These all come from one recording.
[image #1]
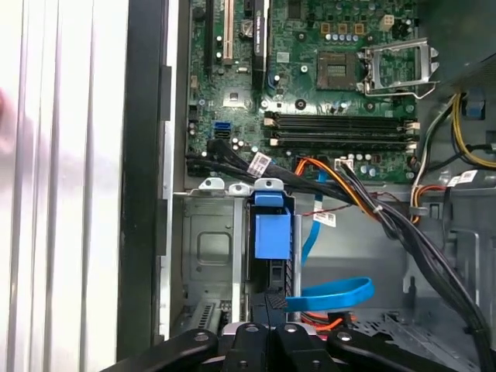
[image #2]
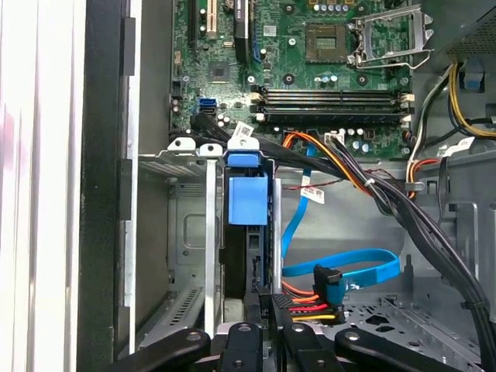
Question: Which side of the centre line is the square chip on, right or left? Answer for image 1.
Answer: right

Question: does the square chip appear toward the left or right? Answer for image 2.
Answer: right

